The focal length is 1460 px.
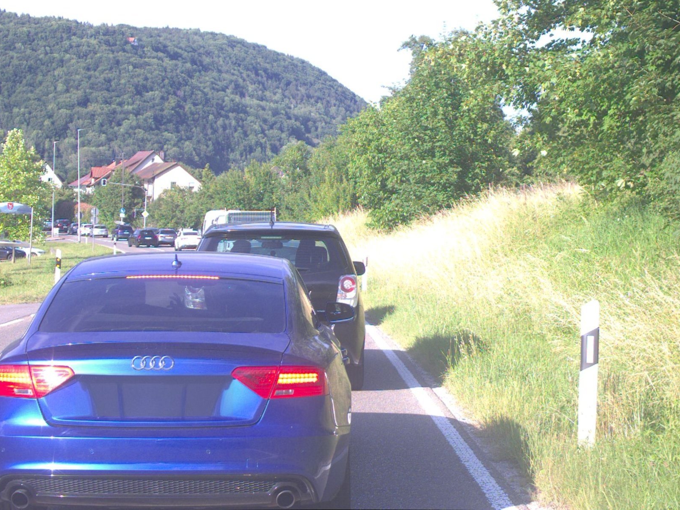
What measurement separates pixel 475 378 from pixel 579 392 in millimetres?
2087

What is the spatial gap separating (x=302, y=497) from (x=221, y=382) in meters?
0.62

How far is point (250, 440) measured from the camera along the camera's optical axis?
21.1ft

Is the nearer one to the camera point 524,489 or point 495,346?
point 524,489

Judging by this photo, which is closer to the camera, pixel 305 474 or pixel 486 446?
pixel 305 474

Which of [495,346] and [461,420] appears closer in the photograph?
[461,420]

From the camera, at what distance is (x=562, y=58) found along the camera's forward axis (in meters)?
27.0

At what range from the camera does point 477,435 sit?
11.3 m

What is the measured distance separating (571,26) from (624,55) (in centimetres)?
449

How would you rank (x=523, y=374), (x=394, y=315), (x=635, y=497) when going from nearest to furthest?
(x=635, y=497)
(x=523, y=374)
(x=394, y=315)

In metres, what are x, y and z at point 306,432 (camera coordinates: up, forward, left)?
(-0.79, 6.53, 0.15)

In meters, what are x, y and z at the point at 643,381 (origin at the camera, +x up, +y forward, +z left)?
(-1.06, 12.33, -2.57)

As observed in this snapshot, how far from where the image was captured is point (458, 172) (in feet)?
186

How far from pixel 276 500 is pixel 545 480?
112 inches

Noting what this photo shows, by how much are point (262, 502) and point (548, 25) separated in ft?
70.0

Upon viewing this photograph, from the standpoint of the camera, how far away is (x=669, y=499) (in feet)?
24.7

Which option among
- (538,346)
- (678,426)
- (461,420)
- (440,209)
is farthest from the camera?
(440,209)

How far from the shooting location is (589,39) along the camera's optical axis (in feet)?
88.6

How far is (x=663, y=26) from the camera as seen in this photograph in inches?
898

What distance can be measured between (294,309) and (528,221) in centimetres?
3600

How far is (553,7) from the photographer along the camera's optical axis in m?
26.7

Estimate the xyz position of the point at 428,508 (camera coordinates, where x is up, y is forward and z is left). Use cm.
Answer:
(-140, 809, -49)

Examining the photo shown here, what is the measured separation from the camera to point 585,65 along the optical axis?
23.4m
